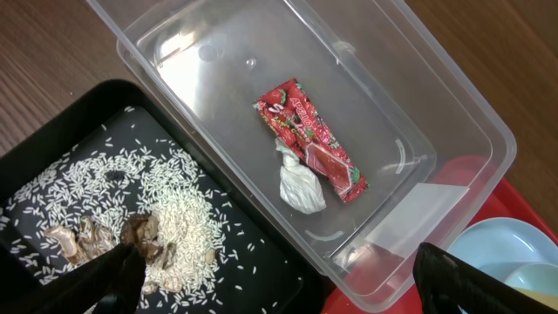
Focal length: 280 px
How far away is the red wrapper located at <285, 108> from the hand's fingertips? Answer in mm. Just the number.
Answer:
202
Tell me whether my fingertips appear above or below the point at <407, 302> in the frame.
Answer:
above
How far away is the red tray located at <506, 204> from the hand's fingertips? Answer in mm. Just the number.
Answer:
354
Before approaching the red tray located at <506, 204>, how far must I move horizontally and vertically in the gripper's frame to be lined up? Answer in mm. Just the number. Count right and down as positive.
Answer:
266, 121
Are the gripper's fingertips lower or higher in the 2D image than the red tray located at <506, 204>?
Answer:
lower
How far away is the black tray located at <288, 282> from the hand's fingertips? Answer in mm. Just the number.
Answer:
203
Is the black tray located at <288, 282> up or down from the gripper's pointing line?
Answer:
down
